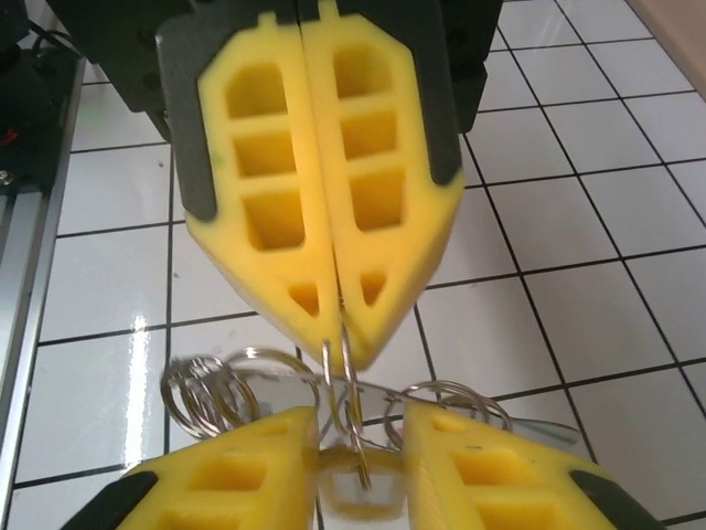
**When the white floor tile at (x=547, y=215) is moved to the metal strip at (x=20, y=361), does it go right or left in the photo?**
Left.

**To get the metal strip onto the white floor tile, is the required image direction down or up?**
Up.

**If we drive the gripper forward 190 millimetres, do the fingertips stop short of the point where they'd be even with the white floor tile? Answer yes or no.**
Yes.

